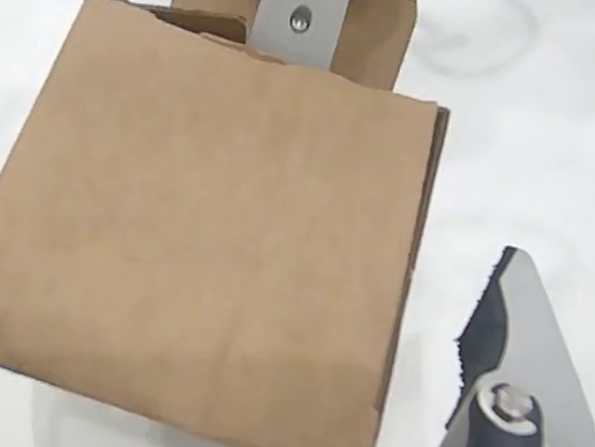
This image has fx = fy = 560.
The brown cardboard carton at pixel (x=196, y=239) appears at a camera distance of 11.7 centimetres.
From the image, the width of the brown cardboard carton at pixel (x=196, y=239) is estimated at 8.9 centimetres.
